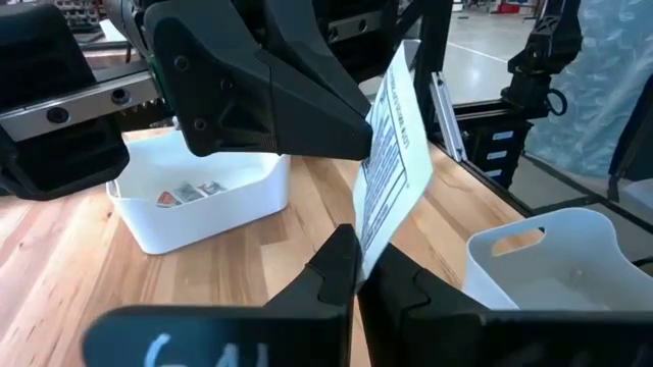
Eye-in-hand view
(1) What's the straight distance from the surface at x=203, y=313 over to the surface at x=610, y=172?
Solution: 2293 millimetres
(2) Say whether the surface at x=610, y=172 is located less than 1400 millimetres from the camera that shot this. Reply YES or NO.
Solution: NO
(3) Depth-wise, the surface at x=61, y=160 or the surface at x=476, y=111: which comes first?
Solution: the surface at x=61, y=160
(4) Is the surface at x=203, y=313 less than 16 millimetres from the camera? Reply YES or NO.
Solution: NO
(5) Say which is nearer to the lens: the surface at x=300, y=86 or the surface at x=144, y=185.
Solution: the surface at x=300, y=86
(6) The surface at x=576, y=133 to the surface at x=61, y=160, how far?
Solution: 2276 millimetres
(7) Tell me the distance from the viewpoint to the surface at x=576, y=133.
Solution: 1823 millimetres
